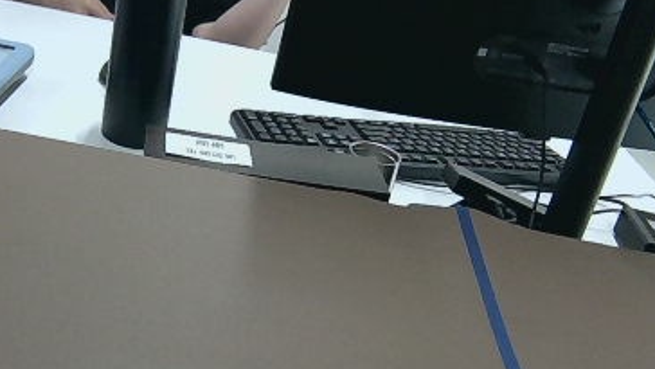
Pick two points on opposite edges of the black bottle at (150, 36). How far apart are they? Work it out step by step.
Actual size ≈ 6.5 cm
Edges: (113, 32), (178, 40)
Apparent size = √((178 - 113)² + (40 - 32)²) = 65 px
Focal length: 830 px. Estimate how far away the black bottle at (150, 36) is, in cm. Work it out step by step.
Depth = focal length × actual size / apparent size = 830 × 6.5 / 65 = 83.0 cm
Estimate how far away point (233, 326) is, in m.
0.472
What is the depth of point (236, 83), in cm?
112.1
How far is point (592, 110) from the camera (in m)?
0.702
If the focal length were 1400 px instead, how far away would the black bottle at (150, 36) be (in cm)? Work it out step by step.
Depth = focal length × actual size / apparent size = 1400 × 6.5 / 65 = 140.0 cm
